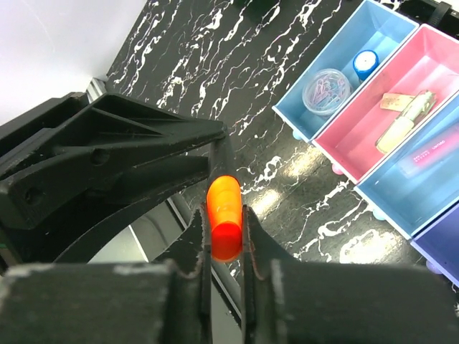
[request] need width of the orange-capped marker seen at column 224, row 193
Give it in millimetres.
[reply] ~14 millimetres
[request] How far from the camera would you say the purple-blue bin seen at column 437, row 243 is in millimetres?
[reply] ~325 millimetres
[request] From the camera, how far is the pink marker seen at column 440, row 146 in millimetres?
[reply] ~318 millimetres
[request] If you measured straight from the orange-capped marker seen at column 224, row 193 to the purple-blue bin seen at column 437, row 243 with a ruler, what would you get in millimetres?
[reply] ~317 millimetres
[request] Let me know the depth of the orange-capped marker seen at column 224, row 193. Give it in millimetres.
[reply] ~135 millimetres
